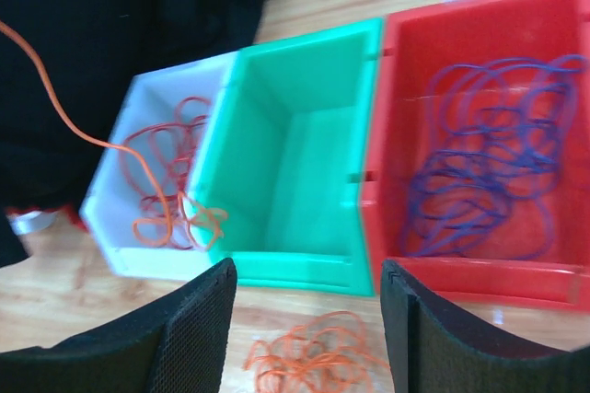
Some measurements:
If the white bin at (161, 87) had to be moved to sit on the centre marker, should it go left or right?
Answer:
Right.
If this photo were mirrored side-to-side, on which side of centre would the white bin at (161, 87) be: left or right?
Answer:
Right.
